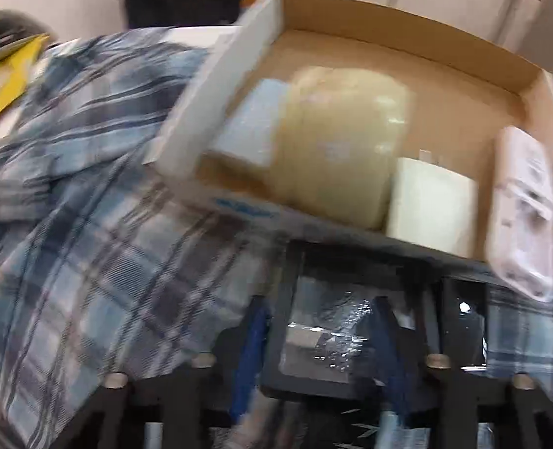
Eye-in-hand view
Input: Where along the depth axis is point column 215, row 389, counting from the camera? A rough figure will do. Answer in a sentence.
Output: The z-distance from the camera to point column 215, row 389 is 70 mm.
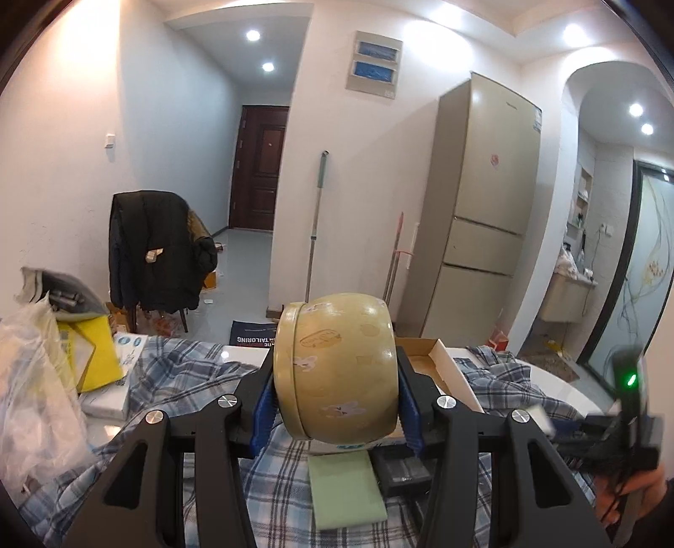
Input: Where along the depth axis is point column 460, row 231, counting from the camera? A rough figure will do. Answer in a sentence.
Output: The z-distance from the camera to point column 460, row 231 is 1184 mm.
